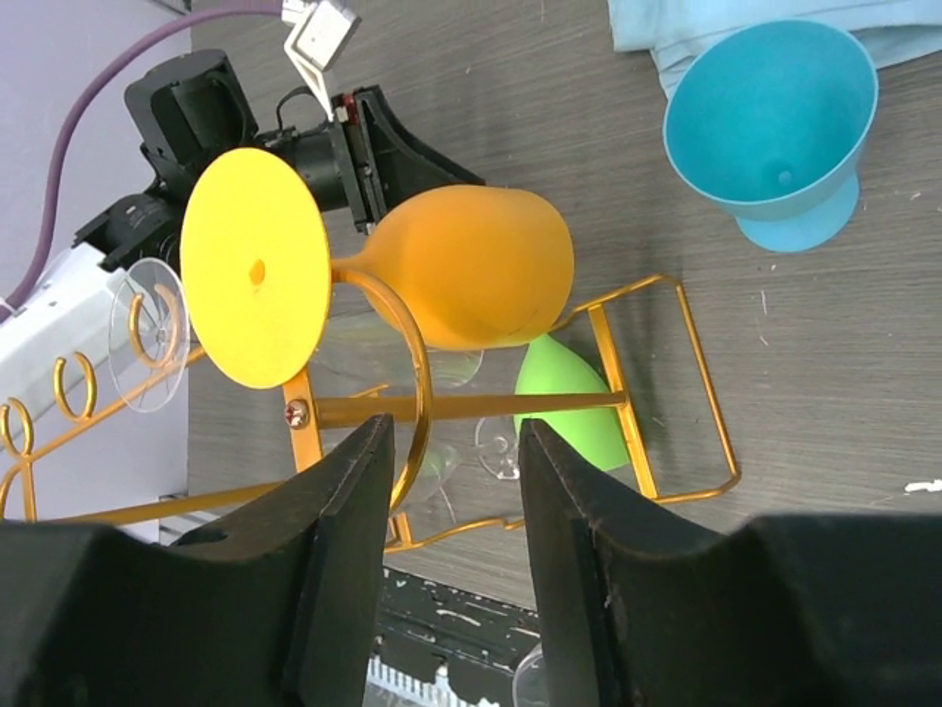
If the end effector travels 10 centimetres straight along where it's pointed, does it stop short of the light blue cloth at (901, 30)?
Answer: Yes
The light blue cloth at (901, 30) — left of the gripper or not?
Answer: No
